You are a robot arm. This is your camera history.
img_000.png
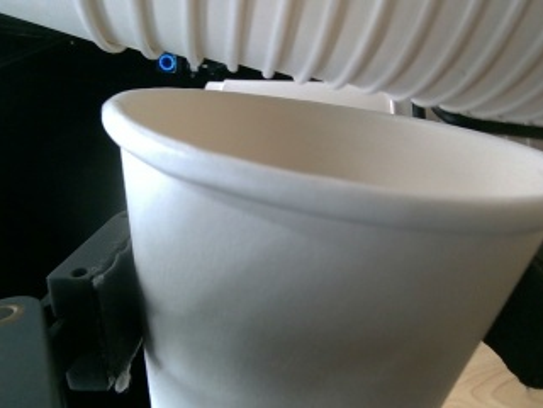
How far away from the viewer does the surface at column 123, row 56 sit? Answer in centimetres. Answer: about 140.1 centimeters
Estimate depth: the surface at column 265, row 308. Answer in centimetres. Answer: about 5.4 centimeters
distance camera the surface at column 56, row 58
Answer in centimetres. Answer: about 136.2 centimeters
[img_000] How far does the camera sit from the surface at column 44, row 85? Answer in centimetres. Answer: about 131.7 centimeters
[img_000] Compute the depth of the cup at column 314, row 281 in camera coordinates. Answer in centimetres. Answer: about 5.0 centimeters
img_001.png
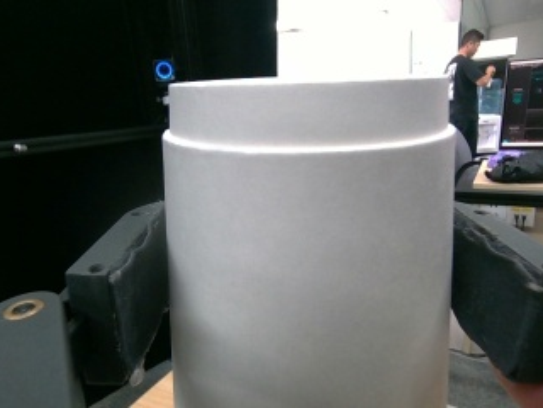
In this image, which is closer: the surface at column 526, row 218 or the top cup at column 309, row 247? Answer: the top cup at column 309, row 247
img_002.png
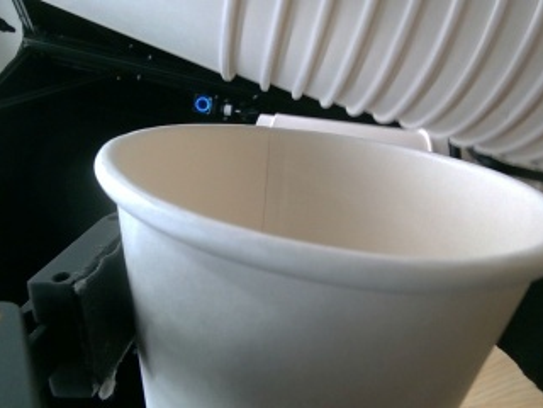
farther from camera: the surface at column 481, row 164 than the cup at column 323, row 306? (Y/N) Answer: Y
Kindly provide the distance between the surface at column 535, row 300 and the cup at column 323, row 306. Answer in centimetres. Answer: about 4.8 centimeters
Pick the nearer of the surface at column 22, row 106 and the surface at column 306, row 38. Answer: the surface at column 306, row 38
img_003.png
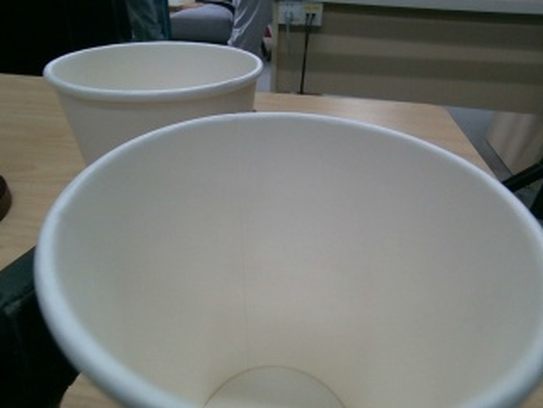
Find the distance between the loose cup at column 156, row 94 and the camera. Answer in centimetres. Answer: about 12.4 centimeters
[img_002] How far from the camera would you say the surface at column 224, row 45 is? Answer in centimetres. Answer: about 14.6 centimeters
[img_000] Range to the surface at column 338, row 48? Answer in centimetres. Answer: about 12.5 centimeters
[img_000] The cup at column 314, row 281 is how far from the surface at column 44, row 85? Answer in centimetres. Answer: about 156.9 centimeters
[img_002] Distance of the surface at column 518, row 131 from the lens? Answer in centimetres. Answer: about 14.9 centimeters
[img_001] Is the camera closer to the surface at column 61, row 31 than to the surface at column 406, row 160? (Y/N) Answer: N
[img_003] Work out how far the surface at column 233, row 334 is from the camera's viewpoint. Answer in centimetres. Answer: about 11.8 centimeters
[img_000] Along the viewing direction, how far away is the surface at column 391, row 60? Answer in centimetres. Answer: about 12.7 centimeters
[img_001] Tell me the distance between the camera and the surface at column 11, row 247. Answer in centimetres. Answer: about 95.1 centimeters
